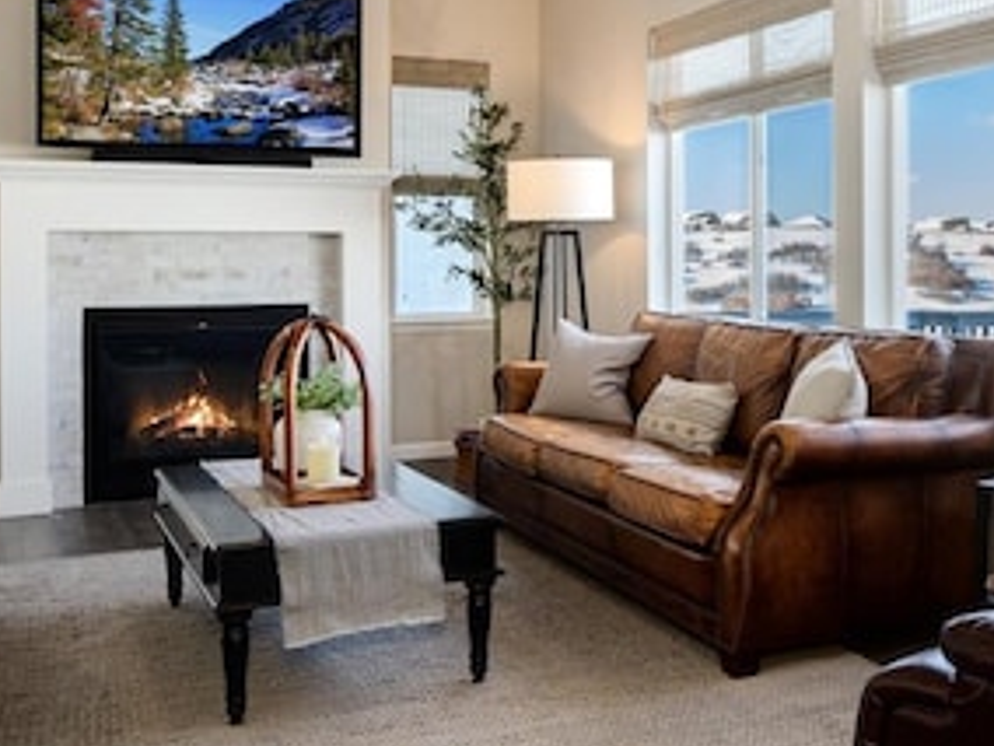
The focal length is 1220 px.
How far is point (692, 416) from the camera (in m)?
4.53
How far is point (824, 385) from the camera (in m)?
3.89
